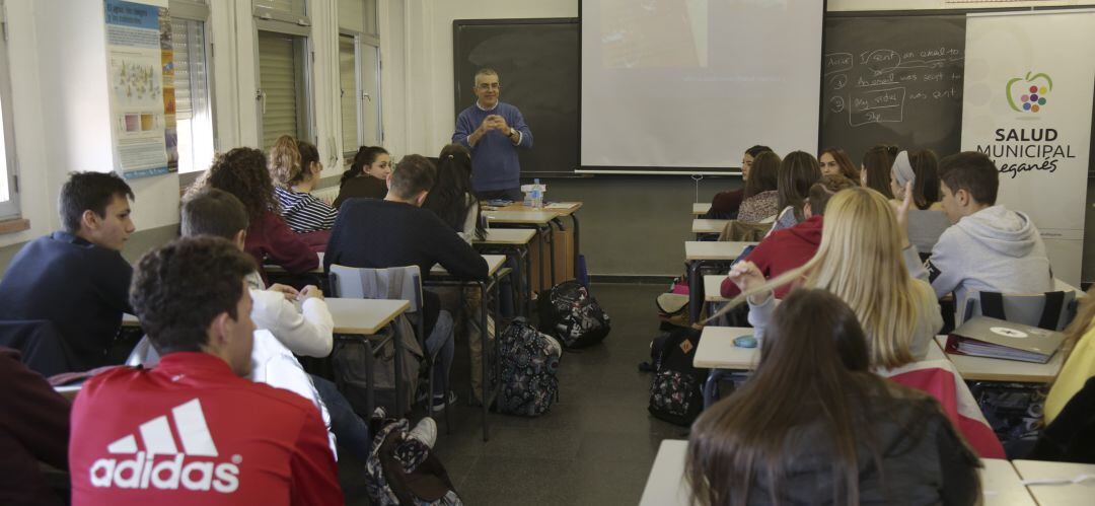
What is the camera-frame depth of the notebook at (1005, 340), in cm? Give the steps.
Edge pixels: (951, 332), (1060, 348)
Actual size across the line of sight ~ 34.0 cm
Size in pixels = sqrt((1060 - 951)**2 + (348 - 332)**2) = 110 px
Focal length ~ 990 px
Depth = focal length * actual size / size in pixels = 990 * 34.0 / 110 = 306.0 cm
